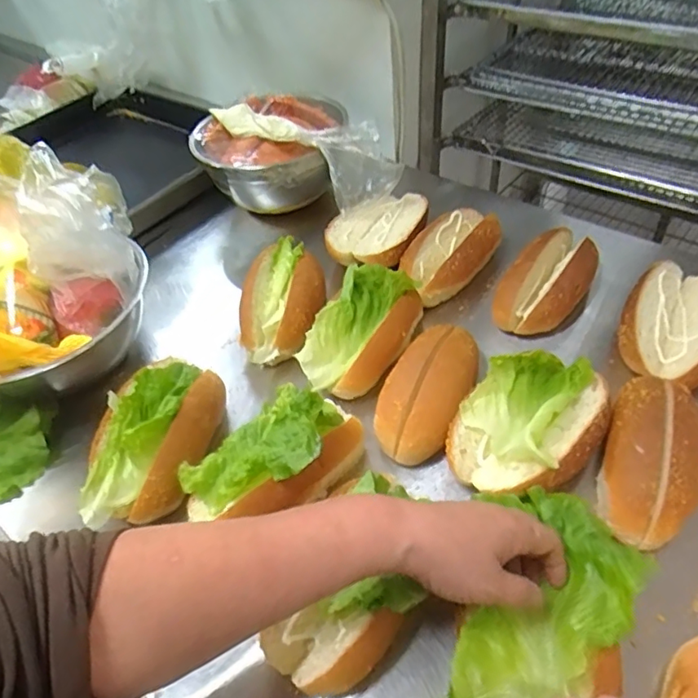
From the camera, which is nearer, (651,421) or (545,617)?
(545,617)

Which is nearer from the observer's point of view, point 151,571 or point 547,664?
point 151,571

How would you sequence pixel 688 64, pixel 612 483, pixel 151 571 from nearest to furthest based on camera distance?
pixel 151 571 → pixel 612 483 → pixel 688 64

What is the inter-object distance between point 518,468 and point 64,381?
43.2 cm

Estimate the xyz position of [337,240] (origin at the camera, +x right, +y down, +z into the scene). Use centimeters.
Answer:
(-1.3, -12.9, 67.2)

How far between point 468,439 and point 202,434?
9.34 inches

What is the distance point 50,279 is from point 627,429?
1.826 feet

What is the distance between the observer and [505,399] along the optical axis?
1.600 ft

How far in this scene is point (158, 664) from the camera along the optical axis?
0.262 meters

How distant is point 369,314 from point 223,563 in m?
0.356

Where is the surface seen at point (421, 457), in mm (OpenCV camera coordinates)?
(63, 95, 491)

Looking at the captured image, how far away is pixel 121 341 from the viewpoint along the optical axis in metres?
0.577

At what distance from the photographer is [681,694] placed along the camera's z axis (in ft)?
1.127

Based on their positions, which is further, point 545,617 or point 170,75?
point 170,75

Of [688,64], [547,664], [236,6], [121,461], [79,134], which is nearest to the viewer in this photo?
[547,664]

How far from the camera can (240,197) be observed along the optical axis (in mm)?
760

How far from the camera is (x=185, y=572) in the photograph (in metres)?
0.271

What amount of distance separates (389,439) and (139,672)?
28.4cm

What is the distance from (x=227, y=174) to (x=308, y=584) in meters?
0.574

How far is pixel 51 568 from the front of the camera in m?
0.249

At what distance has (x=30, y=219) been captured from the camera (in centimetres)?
50.2

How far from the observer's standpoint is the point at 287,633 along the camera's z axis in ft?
1.269

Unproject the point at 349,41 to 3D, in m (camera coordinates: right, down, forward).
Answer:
(0.001, -0.448, 0.819)
